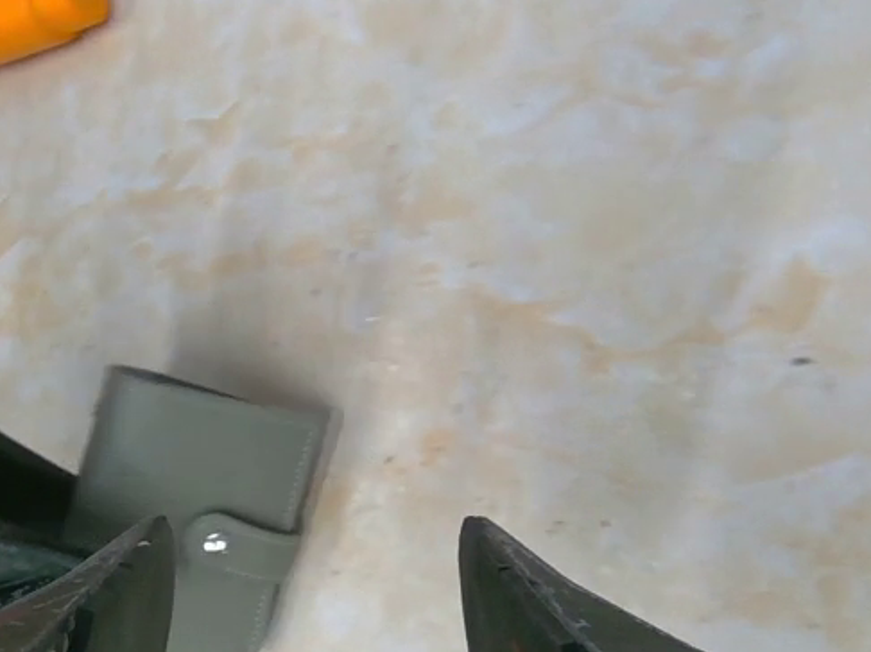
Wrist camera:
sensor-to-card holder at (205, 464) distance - 266 millimeters
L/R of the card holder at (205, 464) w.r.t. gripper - left
